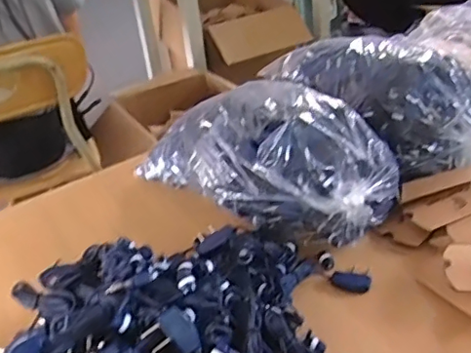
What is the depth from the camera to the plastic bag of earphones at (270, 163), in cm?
57.5
